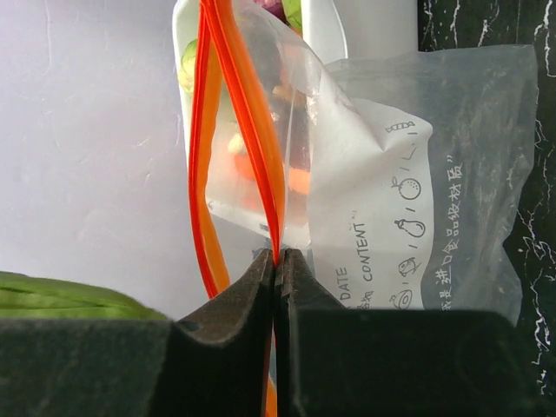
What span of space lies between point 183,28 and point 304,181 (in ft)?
1.774

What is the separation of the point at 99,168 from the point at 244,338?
2.207 feet

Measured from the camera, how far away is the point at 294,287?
0.101 m

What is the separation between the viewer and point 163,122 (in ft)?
2.296

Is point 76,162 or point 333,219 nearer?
point 333,219

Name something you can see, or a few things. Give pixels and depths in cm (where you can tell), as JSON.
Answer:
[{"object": "leaves", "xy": [16, 295]}, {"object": "red-orange zipper", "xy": [244, 104], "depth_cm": 13.1}]

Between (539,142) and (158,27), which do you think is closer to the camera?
(539,142)

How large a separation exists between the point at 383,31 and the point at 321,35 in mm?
75

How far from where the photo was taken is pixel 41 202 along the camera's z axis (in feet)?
2.089

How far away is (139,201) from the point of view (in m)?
0.705

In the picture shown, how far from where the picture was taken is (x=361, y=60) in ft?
1.009

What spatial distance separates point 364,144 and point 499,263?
222mm

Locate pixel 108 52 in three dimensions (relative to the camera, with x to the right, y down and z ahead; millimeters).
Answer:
(-282, -260, 642)

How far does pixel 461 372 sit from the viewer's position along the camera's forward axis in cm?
3.0

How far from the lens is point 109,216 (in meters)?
0.685

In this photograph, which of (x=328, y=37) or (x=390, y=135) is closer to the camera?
(x=390, y=135)

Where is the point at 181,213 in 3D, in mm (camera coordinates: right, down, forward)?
(-187, 9, 741)

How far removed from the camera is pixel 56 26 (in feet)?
1.990
